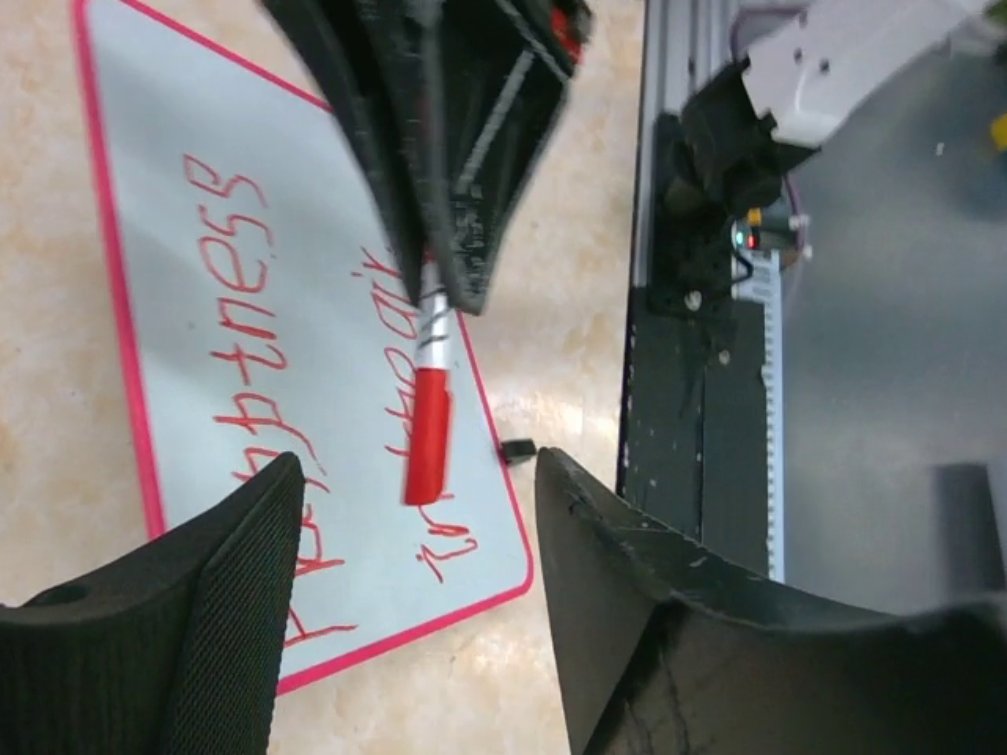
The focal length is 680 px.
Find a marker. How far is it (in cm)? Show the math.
Pixel: (430, 428)
Edge pixels: (423, 503), (442, 282)
Apparent span = sqrt((442 - 423)**2 + (503 - 282)**2) = 222 px
Actual span ~ 6.8 cm
Depth = focal length * actual span / apparent span = 680 * 6.8 / 222 = 20.8 cm
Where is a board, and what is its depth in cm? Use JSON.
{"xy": [268, 321], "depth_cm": 35.2}
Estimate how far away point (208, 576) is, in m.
0.085
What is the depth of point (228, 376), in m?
0.318
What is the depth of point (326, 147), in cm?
45.6
